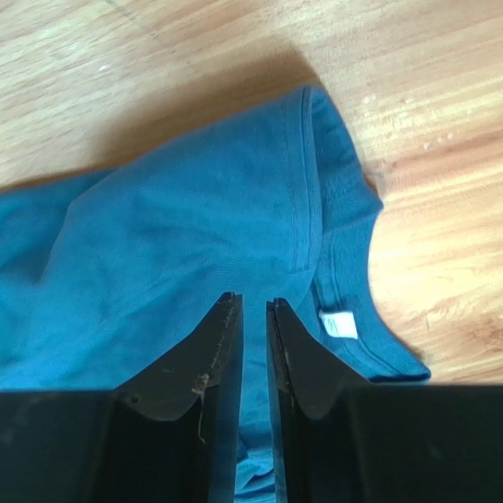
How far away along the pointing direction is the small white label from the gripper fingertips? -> approx. 5.0 cm
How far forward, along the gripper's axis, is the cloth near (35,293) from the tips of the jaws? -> approx. 3.8 cm
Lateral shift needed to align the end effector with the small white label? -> 4.5 cm to the right
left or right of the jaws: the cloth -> left
